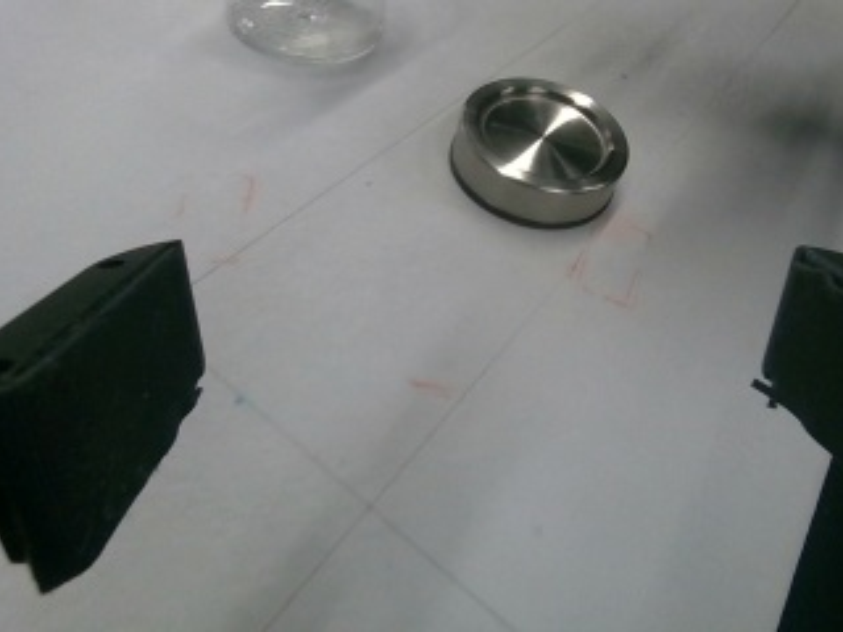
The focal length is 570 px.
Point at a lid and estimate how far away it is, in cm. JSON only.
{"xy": [538, 151], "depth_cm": 22.6}
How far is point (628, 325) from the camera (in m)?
0.21
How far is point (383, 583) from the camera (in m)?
0.15
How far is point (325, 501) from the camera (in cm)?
15.5
